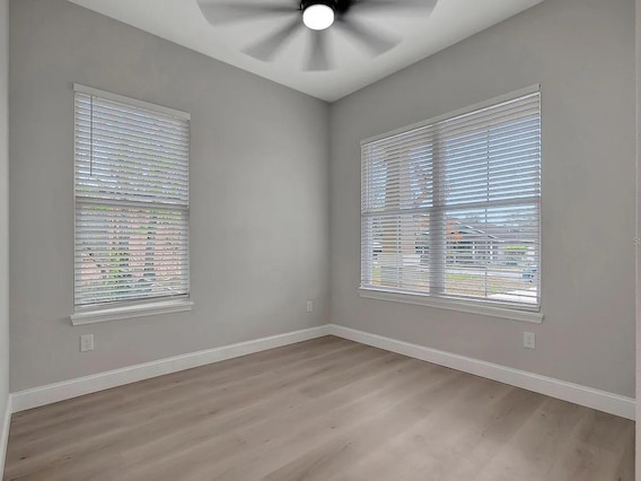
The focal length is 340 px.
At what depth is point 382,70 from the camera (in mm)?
3629

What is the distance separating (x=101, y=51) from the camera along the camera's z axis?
2693mm

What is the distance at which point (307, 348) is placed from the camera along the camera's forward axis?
12.5ft

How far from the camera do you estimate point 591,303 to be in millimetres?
2413

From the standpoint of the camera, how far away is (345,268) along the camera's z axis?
4255 mm

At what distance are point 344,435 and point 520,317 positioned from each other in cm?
169

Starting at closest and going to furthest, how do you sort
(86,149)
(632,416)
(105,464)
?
(105,464)
(632,416)
(86,149)

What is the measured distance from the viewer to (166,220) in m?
3.06

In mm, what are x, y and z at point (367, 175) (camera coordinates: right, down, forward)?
(551, -766, 4008)

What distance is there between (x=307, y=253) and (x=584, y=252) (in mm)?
2698

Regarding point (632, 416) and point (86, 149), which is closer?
point (632, 416)

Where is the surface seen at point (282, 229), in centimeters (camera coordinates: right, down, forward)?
(-44, -13, 396)

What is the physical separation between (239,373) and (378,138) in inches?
111

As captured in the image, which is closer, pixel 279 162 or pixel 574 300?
pixel 574 300

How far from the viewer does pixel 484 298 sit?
297 cm

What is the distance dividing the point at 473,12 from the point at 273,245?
2.82 metres

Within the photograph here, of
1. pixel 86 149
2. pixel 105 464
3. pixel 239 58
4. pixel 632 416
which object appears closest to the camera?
pixel 105 464

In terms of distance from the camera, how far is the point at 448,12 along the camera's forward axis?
2726mm

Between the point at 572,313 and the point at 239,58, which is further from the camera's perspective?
the point at 239,58

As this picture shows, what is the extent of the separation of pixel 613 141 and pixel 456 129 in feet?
3.82

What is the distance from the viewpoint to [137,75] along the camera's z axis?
2.88 meters

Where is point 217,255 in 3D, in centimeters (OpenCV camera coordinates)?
(-104, 15, 339)

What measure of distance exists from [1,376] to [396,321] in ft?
10.4
